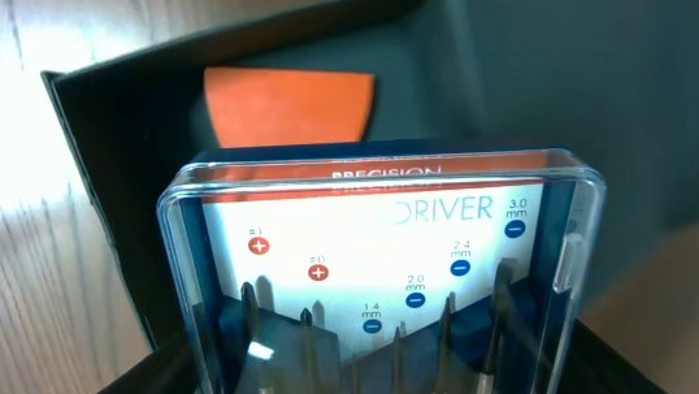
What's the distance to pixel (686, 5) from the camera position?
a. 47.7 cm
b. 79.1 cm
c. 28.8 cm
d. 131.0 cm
c.
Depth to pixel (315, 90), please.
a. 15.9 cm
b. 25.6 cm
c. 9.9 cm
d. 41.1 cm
b.
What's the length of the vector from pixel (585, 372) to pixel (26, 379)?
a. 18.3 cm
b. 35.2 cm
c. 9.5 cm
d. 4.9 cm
b.
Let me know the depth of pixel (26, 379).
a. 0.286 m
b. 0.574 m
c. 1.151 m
a.
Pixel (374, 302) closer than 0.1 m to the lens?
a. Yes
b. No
a.
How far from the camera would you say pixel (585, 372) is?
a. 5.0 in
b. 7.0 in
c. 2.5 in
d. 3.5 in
c.
